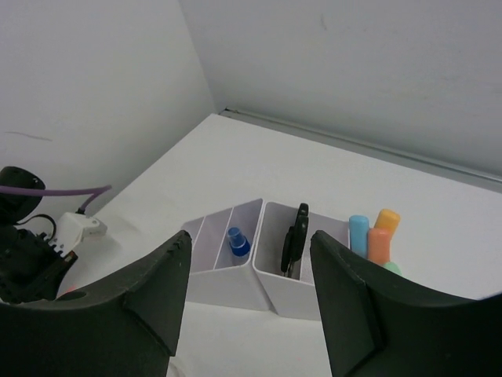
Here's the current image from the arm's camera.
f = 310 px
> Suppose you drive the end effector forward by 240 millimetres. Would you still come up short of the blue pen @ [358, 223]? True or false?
false
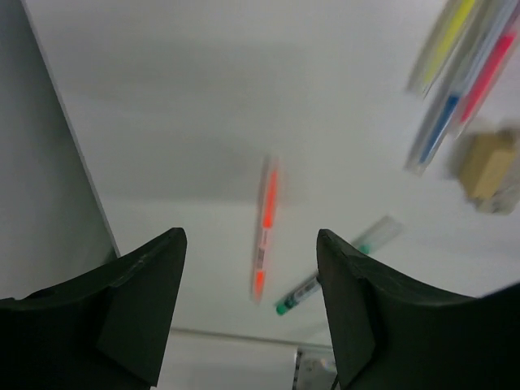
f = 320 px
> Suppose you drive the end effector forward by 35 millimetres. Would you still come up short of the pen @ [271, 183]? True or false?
true
